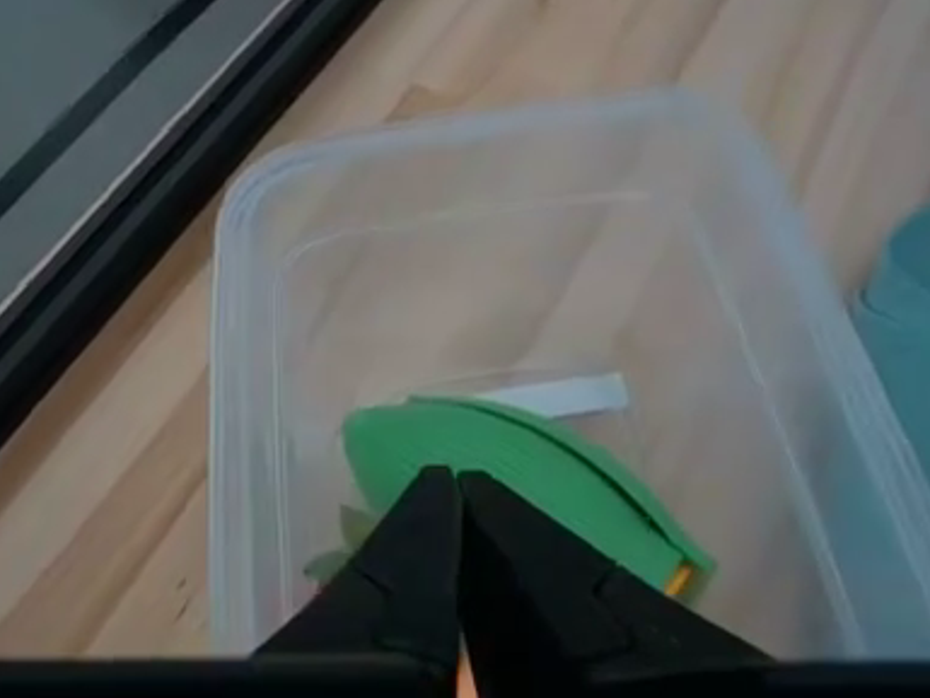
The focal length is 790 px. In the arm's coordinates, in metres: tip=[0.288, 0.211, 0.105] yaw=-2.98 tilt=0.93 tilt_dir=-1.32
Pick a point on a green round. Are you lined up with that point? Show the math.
Green round: pixel (513, 460)
Where the gripper would land, going straight down: (476, 684)
Offset right in the picture ≈ 0.011 m
Offset up in the picture ≈ 0.036 m
Picture right, in the arm's axes = (cos(yaw), sin(yaw)) = (cos(-2.98), sin(-2.98)) = (-0.987, -0.161)
Picture up, in the arm's axes = (-sin(yaw), cos(yaw)) = (0.161, -0.987)
Move = offset right · picture right + offset up · picture up = 0.011 · (-0.987, -0.161) + 0.036 · (0.161, -0.987) = (-0.005, -0.037) m
New position = tip + move = (0.288, 0.211) + (-0.005, -0.037) = (0.283, 0.174) m
Distance to move = √((-0.005)² + (-0.037)²) = 0.037 m
Lined up (within 0.02 m)? 0.037 ≥ 0.02, so no
